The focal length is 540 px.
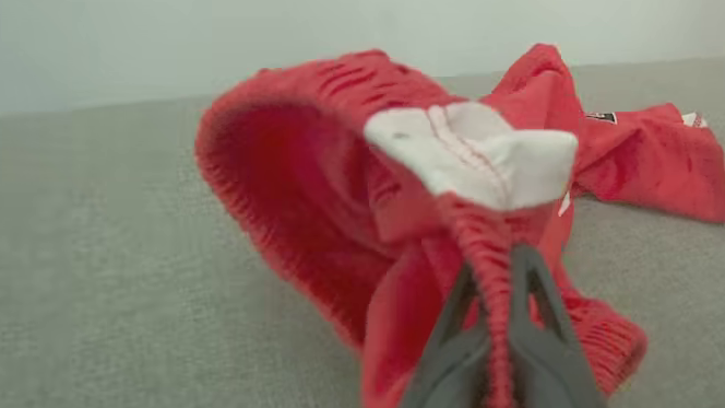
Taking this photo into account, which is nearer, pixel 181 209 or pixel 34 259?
pixel 34 259

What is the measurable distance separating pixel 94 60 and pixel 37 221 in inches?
12.25

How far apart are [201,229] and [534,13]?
0.506 m

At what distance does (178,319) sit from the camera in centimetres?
20.9

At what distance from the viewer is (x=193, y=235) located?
24.8 cm

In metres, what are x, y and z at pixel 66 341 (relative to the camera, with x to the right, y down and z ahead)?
(-0.100, 0.048, 0.203)

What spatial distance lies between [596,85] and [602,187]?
189 millimetres

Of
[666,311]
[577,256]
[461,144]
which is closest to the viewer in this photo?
[461,144]

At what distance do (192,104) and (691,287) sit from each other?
12.41 inches

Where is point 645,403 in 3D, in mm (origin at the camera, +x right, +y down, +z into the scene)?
(103, 74, 172)

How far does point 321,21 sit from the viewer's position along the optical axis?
557 millimetres

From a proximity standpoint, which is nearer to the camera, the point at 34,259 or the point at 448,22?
the point at 34,259

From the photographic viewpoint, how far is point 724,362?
18.3cm

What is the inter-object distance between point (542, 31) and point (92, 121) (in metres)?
0.484

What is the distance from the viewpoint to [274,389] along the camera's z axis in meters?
0.183

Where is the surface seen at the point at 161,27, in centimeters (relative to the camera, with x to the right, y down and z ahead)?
(-17.3, -15.4, 52.8)

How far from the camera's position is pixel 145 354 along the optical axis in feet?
0.645

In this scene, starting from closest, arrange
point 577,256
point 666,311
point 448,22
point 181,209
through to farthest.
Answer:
point 666,311 < point 577,256 < point 181,209 < point 448,22

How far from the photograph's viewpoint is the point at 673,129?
0.255 meters

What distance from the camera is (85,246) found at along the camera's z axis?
24.5 centimetres

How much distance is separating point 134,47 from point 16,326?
1.226 feet

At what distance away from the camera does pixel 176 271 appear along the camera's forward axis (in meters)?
0.230

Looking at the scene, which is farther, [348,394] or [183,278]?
[183,278]
